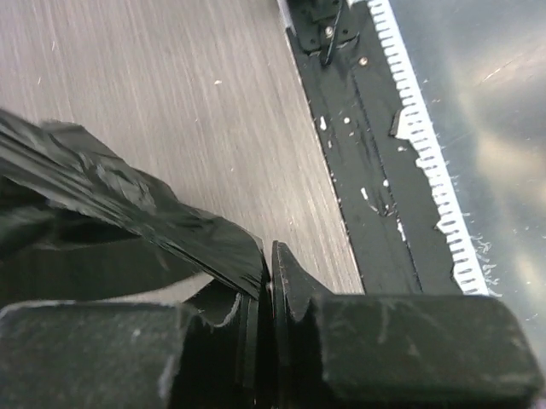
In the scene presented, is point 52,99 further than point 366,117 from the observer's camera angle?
Yes

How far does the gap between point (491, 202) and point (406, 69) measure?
181 millimetres

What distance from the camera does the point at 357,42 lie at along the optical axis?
39.9 cm

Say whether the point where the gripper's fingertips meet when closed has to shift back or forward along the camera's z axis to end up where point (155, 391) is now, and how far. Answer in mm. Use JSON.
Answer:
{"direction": "back", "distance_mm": 113}

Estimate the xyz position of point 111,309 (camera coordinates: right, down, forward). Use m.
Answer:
(-0.017, 0.011, 0.034)

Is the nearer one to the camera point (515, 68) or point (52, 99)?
point (515, 68)

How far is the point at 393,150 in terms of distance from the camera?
0.384 meters

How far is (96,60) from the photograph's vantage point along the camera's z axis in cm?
42.2

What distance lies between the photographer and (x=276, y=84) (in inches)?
15.88

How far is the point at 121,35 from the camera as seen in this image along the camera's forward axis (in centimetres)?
42.4

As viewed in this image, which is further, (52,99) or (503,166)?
(52,99)

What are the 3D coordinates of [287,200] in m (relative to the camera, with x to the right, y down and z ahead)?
(0.015, -0.007, 0.389)

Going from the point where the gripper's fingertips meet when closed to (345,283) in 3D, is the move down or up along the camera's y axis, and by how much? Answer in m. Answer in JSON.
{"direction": "down", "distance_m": 0.068}

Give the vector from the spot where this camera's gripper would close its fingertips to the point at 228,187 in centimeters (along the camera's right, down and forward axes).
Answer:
(-5.0, -4.1, 24.6)

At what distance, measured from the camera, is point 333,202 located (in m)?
0.385

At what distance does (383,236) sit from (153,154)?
28.7 centimetres

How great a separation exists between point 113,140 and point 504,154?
461 millimetres

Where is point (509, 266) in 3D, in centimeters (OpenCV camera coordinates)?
(25.9, 6.6, 36.3)

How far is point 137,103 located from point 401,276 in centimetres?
37.5

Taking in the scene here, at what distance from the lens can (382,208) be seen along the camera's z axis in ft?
1.246

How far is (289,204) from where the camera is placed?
1.273 feet

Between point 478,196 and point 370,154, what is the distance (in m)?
0.128

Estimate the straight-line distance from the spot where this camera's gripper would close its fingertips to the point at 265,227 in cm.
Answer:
23.8

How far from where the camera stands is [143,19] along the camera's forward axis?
0.424m

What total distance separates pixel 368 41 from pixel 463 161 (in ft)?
0.591
